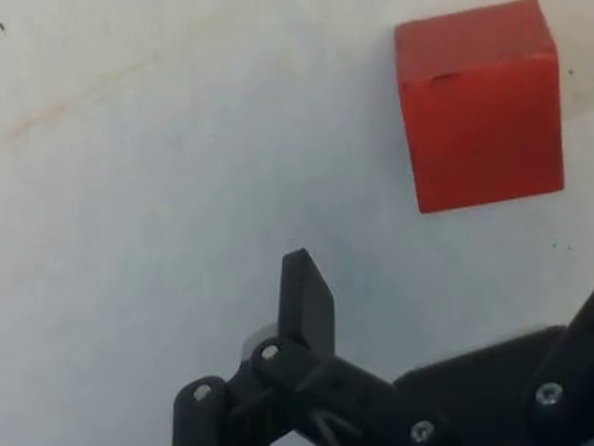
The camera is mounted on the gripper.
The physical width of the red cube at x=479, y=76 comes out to 0.05 meters.
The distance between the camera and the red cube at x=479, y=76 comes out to 0.27 meters.
